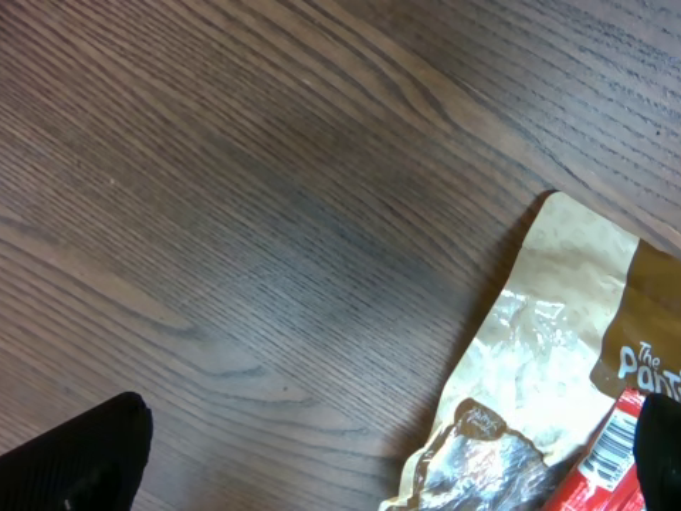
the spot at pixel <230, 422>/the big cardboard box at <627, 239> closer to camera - Big cardboard box not found
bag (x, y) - <598, 356>
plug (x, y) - Not in frame
